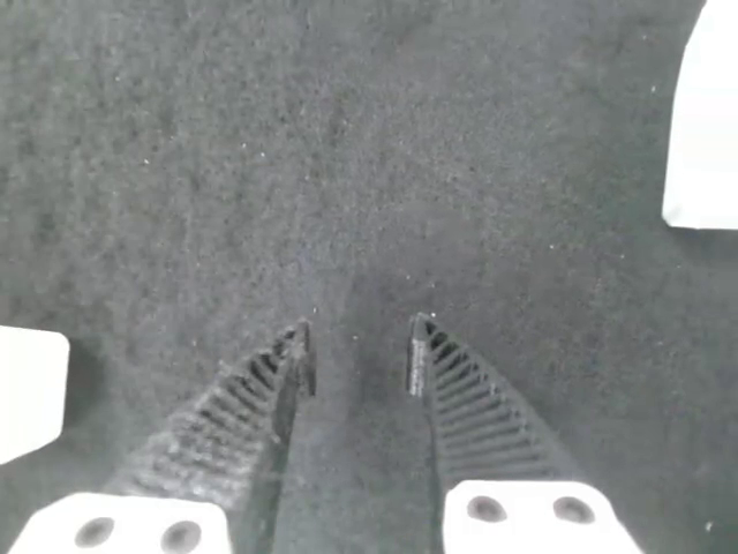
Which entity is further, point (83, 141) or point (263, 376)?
point (83, 141)

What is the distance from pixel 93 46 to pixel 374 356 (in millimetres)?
113

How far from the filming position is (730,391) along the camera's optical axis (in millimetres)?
136

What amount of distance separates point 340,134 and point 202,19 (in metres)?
0.05

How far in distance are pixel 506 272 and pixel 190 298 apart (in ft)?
0.28

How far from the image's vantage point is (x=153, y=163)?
142mm

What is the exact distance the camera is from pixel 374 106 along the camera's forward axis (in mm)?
139

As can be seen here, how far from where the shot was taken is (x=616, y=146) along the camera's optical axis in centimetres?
13.7

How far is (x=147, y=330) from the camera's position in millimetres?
143

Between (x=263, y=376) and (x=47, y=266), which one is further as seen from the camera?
(x=47, y=266)

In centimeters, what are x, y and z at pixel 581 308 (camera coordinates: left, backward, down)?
(-5.7, -13.7, 1.0)

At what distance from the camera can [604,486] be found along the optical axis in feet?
0.45

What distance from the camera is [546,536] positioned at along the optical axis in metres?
0.07

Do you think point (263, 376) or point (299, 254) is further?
point (299, 254)

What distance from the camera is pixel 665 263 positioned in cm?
13.7

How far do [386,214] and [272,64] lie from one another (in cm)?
5.1

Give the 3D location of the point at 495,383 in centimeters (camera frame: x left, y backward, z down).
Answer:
(-2.6, -10.1, 2.2)

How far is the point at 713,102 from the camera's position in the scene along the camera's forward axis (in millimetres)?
127

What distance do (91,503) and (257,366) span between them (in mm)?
40

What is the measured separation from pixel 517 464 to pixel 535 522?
0.01 m

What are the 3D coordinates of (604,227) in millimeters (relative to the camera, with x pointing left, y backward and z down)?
(-63, -137, -11)
